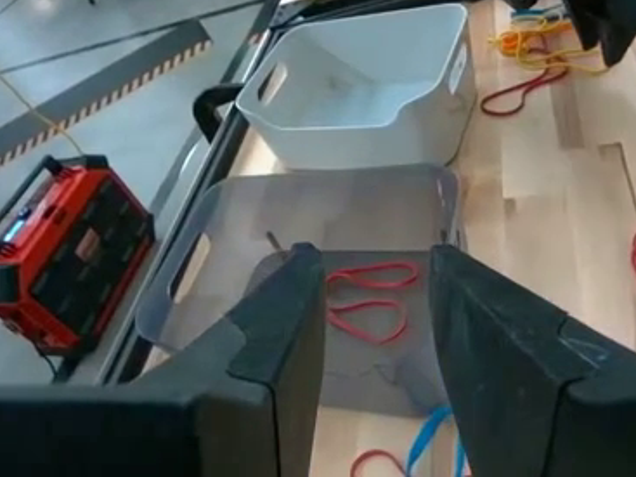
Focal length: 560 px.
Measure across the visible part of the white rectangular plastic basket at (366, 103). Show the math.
Real size ≈ 21.4 cm
Edge pixels: (237, 103), (474, 81)
Size in the image = √((474 − 237)² + (103 − 81)²) = 238 px
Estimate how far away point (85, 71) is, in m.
3.536
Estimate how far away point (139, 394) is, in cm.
3.5
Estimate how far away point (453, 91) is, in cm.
45.3
